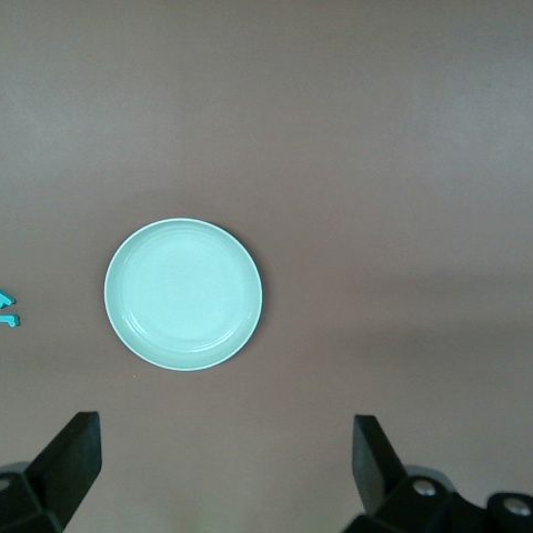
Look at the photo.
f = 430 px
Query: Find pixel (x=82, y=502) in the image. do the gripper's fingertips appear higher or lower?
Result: Higher.
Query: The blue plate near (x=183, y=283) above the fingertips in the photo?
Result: Yes.
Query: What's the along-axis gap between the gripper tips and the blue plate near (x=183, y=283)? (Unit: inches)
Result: 15.7 inches.
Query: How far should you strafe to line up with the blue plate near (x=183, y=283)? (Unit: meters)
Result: 0.083 meters left.
